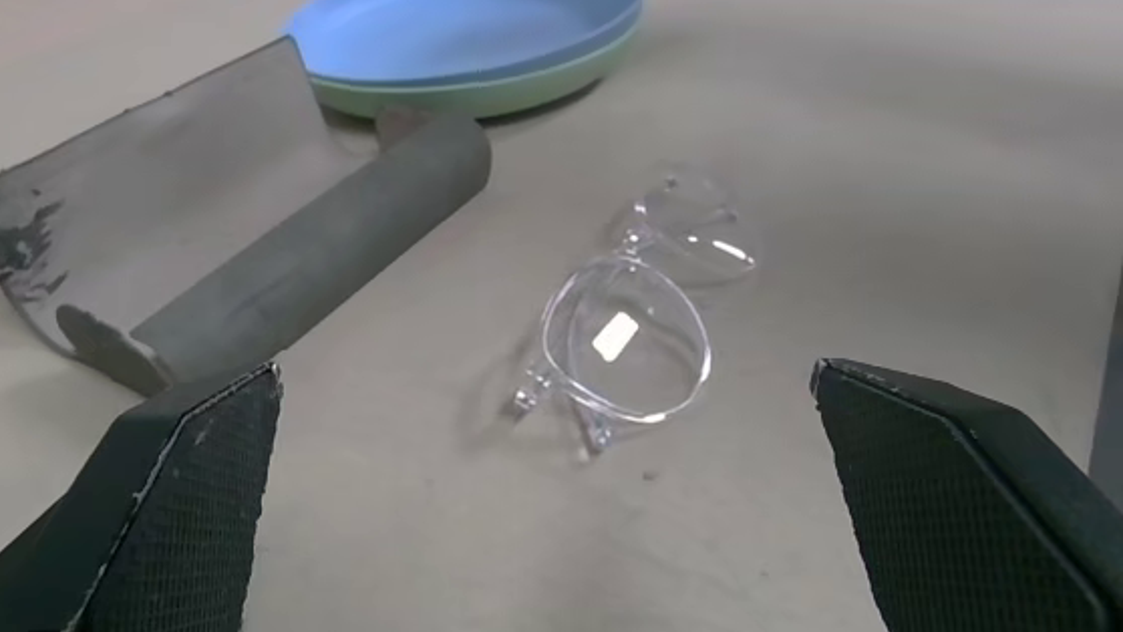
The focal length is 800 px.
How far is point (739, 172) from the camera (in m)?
0.297
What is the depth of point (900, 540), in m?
0.083
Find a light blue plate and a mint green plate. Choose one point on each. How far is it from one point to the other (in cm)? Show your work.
Light blue plate: pixel (482, 15), depth: about 45.8 cm
Mint green plate: pixel (512, 95), depth: about 35.5 cm
Offset in the image plane: about 7.6 cm
Depth offset = 45.8 - 35.5 = 10.3 cm
Distance = sqrt(offset in the image plane^2 + depth offset^2) = sqrt(7.6^2 + 10.3^2) = 12.8 cm
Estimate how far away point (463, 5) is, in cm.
47.4
